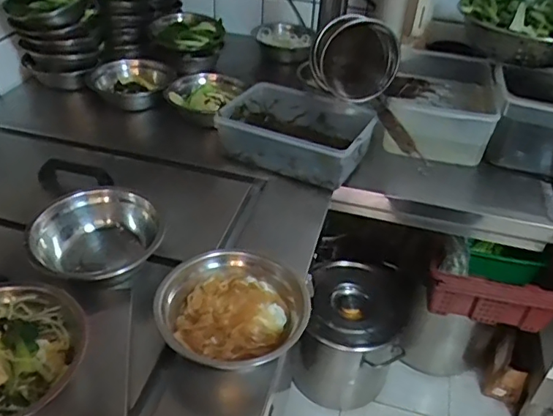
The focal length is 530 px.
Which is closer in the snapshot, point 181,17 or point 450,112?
point 450,112

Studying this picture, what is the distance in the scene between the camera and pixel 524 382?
1.426m

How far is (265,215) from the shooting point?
106.7 cm

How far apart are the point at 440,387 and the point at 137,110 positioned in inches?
45.68

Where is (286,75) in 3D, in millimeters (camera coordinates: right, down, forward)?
(26, -344, 1360)

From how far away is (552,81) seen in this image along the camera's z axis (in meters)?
1.217

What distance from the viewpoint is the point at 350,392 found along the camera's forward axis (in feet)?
4.911

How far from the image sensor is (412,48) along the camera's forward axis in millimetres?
1180

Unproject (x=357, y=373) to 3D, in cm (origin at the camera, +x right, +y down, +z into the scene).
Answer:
(22.9, 46.9, 148.8)

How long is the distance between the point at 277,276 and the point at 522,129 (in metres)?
0.591

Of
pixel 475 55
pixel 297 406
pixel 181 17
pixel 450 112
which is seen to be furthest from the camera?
pixel 297 406

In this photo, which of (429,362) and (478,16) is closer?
(478,16)

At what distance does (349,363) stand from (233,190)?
29.00 inches

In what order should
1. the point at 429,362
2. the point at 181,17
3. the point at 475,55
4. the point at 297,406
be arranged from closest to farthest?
1. the point at 475,55
2. the point at 181,17
3. the point at 297,406
4. the point at 429,362

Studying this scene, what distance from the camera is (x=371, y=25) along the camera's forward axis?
959 mm

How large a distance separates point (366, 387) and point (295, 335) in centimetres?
93.7

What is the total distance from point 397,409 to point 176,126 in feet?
3.198

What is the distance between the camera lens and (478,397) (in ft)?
5.016

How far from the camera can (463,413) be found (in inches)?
57.82

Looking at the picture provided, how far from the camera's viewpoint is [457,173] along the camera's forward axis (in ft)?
3.402

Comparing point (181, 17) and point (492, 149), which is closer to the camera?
point (492, 149)

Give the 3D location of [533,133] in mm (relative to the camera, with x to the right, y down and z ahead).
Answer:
(487, -141, 996)

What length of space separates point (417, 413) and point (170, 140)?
39.12 inches
